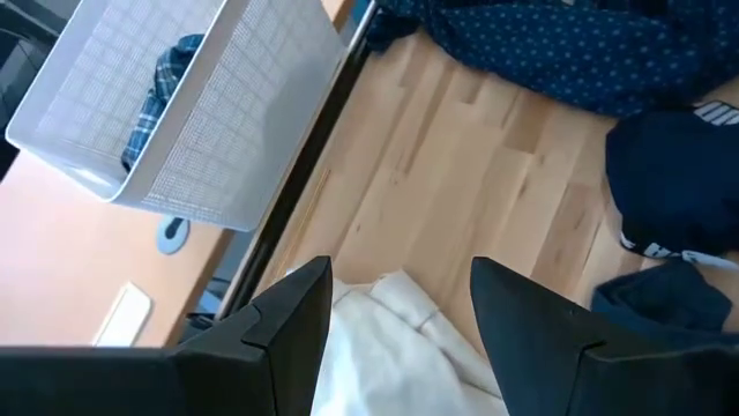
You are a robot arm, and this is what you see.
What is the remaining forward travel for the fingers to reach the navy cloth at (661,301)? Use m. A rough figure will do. 0.19 m.
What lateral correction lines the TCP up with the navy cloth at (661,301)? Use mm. Right: 246 mm.
